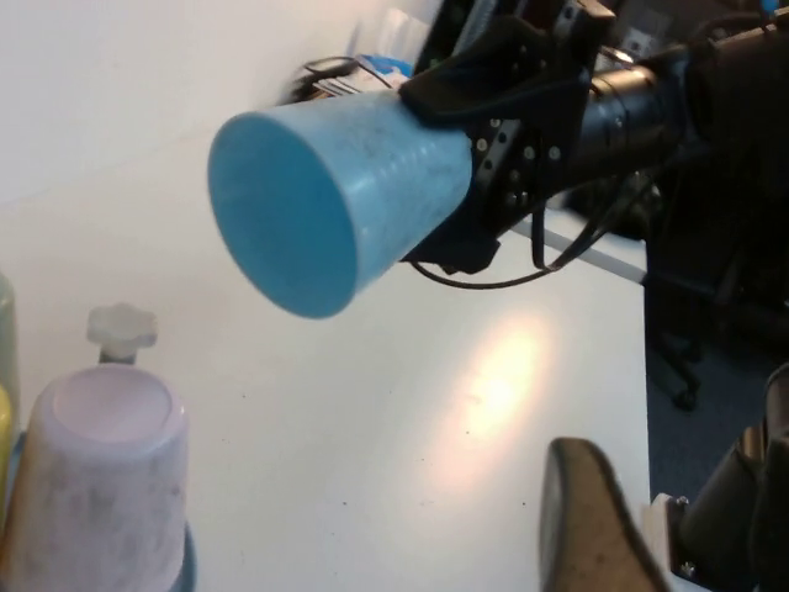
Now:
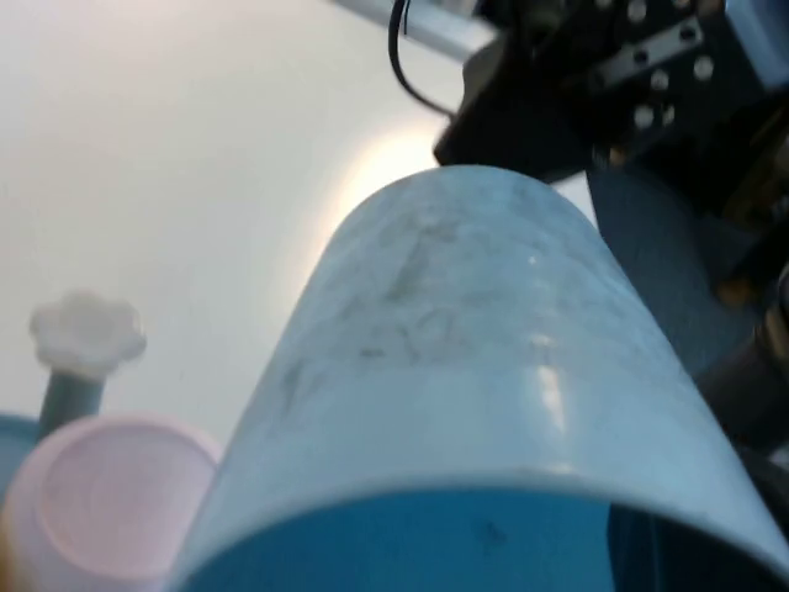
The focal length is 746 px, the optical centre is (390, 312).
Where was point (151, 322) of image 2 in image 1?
[213, 419]
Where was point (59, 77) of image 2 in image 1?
[189, 260]
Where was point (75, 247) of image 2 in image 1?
[171, 365]
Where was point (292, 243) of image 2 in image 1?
[345, 382]
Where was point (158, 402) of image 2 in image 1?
[204, 472]
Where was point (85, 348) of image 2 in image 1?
[119, 331]
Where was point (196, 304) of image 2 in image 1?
[253, 411]
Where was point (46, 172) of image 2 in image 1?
[163, 316]
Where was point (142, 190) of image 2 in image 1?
[231, 335]
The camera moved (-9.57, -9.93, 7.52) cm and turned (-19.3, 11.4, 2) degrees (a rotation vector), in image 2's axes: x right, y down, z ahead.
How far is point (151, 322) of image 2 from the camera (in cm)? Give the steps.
In image 1: (213, 419)
Lens distortion: small
Without the rotation = (213, 419) rotated by (19.3, -11.4, -2) degrees = (42, 172)
Disparity in y = 172 − 322 = -150 px
Pixels from centre = 172 − 312 = -140 px
Depth = (focal length × move down − pixels from centre × move ahead) ÷ disparity = (746 × (-9.93) − (-140) × 7.52) ÷ (-150) = (-7407.78 − (-1052.8)) ÷ (-150) = -6354.98 ÷ (-150) = 42.4 cm
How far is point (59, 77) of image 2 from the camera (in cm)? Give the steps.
In image 1: (189, 260)
Lens distortion: small
Without the rotation = (189, 260) rotated by (19.3, -11.4, -2) degrees = (-17, -15)
Disparity in y = -15 − 77 = -92 px
Pixels from centre = -15 − 312 = -327 px
Depth = (focal length × move down − pixels from centre × move ahead) ÷ disparity = (746 × (-9.93) − (-327) × 7.52) ÷ (-92) = (-7407.78 − (-2459.04)) ÷ (-92) = -4948.74 ÷ (-92) = 53.8 cm
